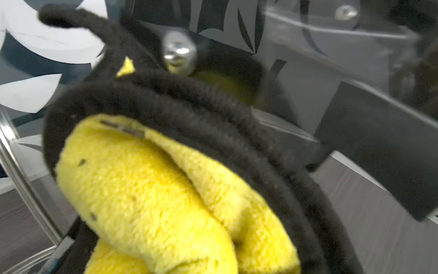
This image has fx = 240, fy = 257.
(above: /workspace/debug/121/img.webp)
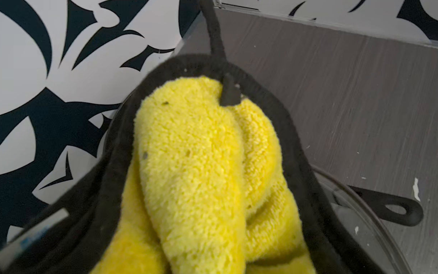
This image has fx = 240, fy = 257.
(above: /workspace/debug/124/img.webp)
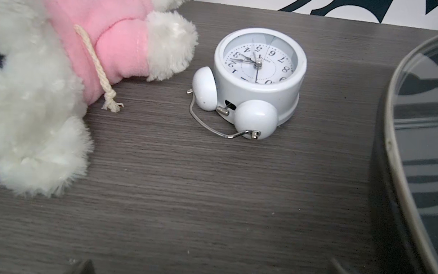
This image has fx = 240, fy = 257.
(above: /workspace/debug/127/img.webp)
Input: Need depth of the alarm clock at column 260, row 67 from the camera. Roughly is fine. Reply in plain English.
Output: As far as I can tell, the alarm clock at column 260, row 67 is 21 centimeters from the camera.
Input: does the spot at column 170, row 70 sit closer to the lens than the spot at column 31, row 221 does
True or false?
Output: false
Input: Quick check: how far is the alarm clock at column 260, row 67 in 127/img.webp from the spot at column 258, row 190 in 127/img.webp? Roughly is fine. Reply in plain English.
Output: From the alarm clock at column 260, row 67 in 127/img.webp to the spot at column 258, row 190 in 127/img.webp it is 10 centimeters.
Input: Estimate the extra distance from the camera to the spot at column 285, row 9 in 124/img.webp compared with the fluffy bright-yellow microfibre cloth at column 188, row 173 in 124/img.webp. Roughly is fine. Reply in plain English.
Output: Behind the fluffy bright-yellow microfibre cloth at column 188, row 173 in 124/img.webp, at a greater camera distance, sits the spot at column 285, row 9 in 124/img.webp, by 56 centimeters.
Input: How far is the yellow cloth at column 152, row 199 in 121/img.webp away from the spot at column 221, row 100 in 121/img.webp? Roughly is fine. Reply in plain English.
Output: Taking depth into account, the yellow cloth at column 152, row 199 in 121/img.webp and the spot at column 221, row 100 in 121/img.webp are 4 centimeters apart.
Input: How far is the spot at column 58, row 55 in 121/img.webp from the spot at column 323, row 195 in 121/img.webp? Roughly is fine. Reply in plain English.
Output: The spot at column 58, row 55 in 121/img.webp and the spot at column 323, row 195 in 121/img.webp sit about 48 centimeters from each other.
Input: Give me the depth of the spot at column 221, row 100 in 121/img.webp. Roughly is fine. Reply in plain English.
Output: The distance from the camera to the spot at column 221, row 100 in 121/img.webp is 7 centimeters.
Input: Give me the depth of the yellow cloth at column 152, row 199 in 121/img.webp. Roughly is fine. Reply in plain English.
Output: In camera coordinates, the yellow cloth at column 152, row 199 in 121/img.webp has a depth of 7 centimeters.
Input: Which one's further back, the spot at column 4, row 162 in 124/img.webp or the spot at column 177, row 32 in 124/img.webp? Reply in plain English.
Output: Between the spot at column 4, row 162 in 124/img.webp and the spot at column 177, row 32 in 124/img.webp, the more distant from the lens is the spot at column 177, row 32 in 124/img.webp.
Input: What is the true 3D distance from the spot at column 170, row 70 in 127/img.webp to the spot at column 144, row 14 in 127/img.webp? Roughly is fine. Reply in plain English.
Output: The distance separating the spot at column 170, row 70 in 127/img.webp and the spot at column 144, row 14 in 127/img.webp is roughly 6 centimeters.
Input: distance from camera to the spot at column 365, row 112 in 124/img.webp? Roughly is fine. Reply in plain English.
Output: The spot at column 365, row 112 in 124/img.webp has a depth from the camera of 47 centimeters.
